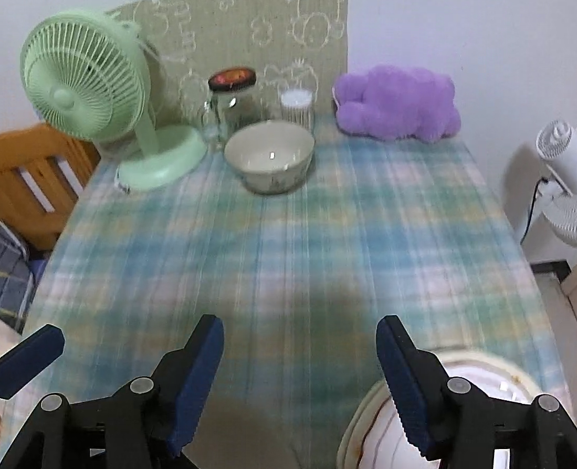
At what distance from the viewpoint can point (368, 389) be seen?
10.98 inches

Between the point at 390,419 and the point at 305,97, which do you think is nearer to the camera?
the point at 390,419

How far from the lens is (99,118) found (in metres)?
0.354

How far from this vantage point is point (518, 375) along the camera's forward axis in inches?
8.73

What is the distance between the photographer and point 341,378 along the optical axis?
28.9 centimetres

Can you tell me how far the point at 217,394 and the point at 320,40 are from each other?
1.765 feet

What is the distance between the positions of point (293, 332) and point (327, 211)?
0.573 feet

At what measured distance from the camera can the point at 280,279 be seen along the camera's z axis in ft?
1.209

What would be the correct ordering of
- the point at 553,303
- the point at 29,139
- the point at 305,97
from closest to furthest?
the point at 305,97 → the point at 29,139 → the point at 553,303

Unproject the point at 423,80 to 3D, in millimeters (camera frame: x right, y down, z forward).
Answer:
(224, -259, 465)

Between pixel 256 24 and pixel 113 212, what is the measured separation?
389 mm

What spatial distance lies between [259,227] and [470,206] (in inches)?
11.95

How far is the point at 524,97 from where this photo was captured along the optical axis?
0.513 meters

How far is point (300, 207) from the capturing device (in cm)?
43.8

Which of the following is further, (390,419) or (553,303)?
(553,303)

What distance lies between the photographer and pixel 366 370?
29.2 cm

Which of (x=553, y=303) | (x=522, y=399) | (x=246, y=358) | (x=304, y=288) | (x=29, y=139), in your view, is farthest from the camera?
(x=553, y=303)

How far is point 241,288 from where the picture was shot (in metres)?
0.365

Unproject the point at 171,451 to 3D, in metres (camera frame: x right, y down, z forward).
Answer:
(-0.029, 0.053, 0.062)

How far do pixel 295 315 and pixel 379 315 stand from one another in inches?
3.55

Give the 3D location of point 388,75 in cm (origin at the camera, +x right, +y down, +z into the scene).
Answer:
(16.4, -26.4, 47.2)

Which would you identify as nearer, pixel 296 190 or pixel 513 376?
pixel 513 376

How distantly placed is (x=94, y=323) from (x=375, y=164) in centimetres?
46.2
